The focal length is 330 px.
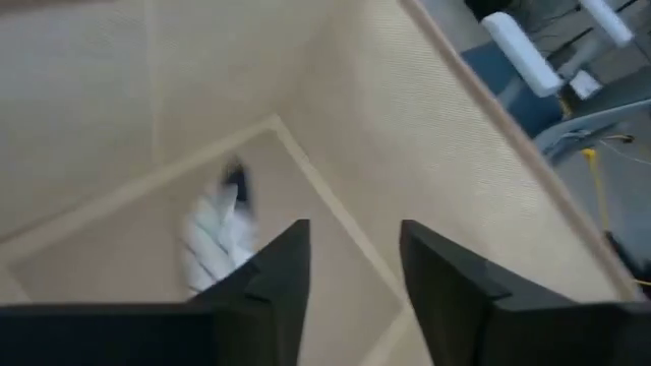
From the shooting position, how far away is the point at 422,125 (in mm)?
242

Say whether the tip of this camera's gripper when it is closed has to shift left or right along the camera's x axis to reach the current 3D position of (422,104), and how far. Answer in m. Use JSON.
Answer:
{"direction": "right", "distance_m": 0.062}

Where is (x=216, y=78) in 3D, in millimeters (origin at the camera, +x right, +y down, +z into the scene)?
(-73, -73, 231)

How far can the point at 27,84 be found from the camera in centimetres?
14.1

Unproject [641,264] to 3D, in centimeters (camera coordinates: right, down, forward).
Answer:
(225.5, 56.9, 230.4)

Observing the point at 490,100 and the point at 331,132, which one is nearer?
the point at 490,100

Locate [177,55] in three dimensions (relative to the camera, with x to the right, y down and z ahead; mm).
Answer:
(-81, -73, 186)

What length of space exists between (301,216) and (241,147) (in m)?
0.094

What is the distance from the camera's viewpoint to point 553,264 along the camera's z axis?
0.756ft

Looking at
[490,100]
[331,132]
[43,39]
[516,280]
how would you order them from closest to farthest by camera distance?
[516,280], [43,39], [490,100], [331,132]

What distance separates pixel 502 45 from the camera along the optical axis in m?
0.823

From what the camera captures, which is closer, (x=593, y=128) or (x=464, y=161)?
(x=464, y=161)

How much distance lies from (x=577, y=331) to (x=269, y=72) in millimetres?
264

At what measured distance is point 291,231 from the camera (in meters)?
0.095

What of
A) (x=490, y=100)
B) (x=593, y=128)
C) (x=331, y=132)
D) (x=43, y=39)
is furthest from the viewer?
(x=593, y=128)

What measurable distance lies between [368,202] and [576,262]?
168 millimetres

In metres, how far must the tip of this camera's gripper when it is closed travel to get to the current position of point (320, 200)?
0.249

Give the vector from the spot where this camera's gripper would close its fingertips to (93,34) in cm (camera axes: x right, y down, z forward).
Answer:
(-10.8, -8.3, 3.2)

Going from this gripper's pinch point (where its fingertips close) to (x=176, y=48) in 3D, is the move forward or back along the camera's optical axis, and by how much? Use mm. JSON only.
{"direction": "forward", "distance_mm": 72}

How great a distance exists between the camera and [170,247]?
28.5 centimetres

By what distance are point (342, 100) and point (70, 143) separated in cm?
19.4

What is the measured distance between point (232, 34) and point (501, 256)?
0.814ft

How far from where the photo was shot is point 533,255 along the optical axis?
0.777 ft

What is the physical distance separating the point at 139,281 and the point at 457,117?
27.4 cm

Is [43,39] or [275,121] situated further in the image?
[275,121]

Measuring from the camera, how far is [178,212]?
0.297 m

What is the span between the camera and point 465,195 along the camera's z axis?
24.8cm
